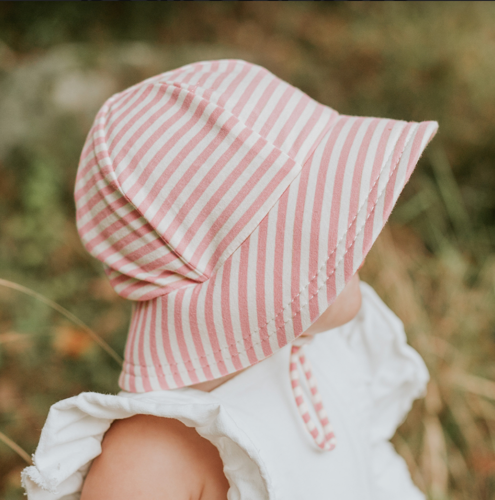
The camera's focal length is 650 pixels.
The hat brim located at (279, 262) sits thirty-eight centimetres from the camera.
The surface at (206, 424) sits thirty-nine centimetres from the camera.
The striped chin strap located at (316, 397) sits forty-six centimetres from the camera.
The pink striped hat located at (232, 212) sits thirty-nine centimetres from the camera.
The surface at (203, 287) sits forty centimetres from the camera.
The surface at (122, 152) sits forty centimetres from the camera.
